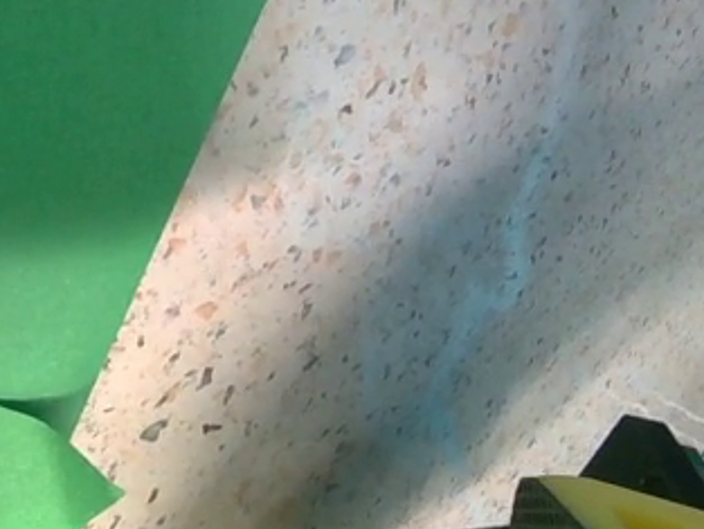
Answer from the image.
Question: If I'm looking through this camera, how far away is the spot at pixel (653,259)? No need to be exact. Tell me briefly.
Answer: The spot at pixel (653,259) lies at roughly 11 in from the camera.

Question: If I'm looking through this camera, how far away is the spot at pixel (606,212)? No need to be exact. Tell me briefly.
Answer: The spot at pixel (606,212) lies at roughly 9 in from the camera.

Question: If I'm looking through this camera, how far away is the spot at pixel (367,473)? No need to be exact. Tell me briefly.
Answer: The spot at pixel (367,473) lies at roughly 7 in from the camera.

Question: If I'm looking through this camera, how far away is the spot at pixel (154,120)? No need to be exact. Tell me briefly.
Answer: The spot at pixel (154,120) lies at roughly 4 in from the camera.

Question: If I'm looking through this camera, how far away is the spot at pixel (592,282)? No need to be exact. Tell me briefly.
Answer: The spot at pixel (592,282) lies at roughly 9 in from the camera.

Question: If I'm looking through this camera, how far away is the spot at pixel (392,271)? No need to be exact. Tell me briefly.
Answer: The spot at pixel (392,271) lies at roughly 6 in from the camera.

Question: What's the range from the camera to the spot at pixel (165,408)? No need to be exact. Tell me briefly.
Answer: The camera sees the spot at pixel (165,408) at a depth of 4 in.

